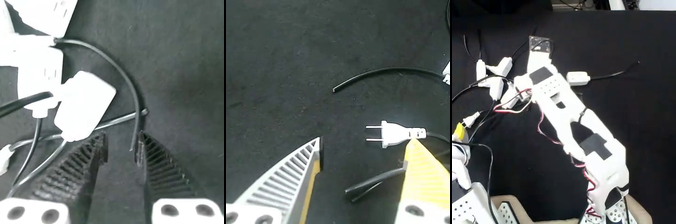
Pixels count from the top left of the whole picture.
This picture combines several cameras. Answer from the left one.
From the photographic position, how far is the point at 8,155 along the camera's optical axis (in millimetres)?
211

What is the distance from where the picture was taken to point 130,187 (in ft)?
0.61

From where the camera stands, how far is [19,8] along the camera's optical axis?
16.5cm

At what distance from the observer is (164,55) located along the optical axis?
0.515 feet

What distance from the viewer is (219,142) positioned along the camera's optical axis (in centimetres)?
15.6

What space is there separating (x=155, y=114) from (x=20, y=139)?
13.4cm

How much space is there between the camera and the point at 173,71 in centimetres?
15.7

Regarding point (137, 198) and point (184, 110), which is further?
point (137, 198)

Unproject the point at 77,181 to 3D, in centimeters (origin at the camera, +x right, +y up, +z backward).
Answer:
(-1.5, -3.0, -9.2)

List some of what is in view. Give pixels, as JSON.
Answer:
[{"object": "thin black cord", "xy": [134, 95]}]

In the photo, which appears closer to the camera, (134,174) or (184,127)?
(184,127)

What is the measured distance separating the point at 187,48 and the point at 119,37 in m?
0.05

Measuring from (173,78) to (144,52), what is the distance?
0.096ft

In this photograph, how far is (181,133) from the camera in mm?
163

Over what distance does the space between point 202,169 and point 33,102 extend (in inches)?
5.61

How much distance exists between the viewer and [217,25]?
0.468 feet

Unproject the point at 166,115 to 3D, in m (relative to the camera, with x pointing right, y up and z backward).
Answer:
(0.043, -0.003, -0.165)
